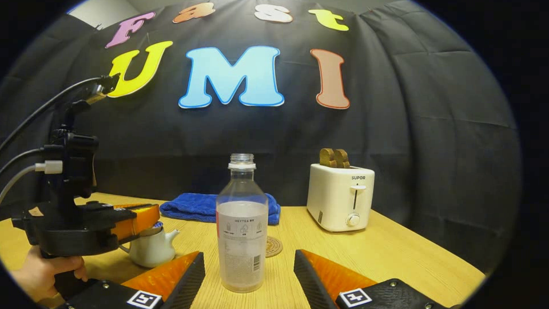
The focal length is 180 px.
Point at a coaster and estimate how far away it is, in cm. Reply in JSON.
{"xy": [273, 244], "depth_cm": 33.6}
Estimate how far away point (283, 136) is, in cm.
59.5
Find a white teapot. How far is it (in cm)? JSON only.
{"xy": [151, 250], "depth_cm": 22.5}
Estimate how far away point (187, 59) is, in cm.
55.6
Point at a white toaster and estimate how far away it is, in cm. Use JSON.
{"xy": [341, 186], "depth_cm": 35.0}
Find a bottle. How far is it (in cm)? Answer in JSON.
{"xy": [242, 203], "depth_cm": 17.9}
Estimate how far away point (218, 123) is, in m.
0.590
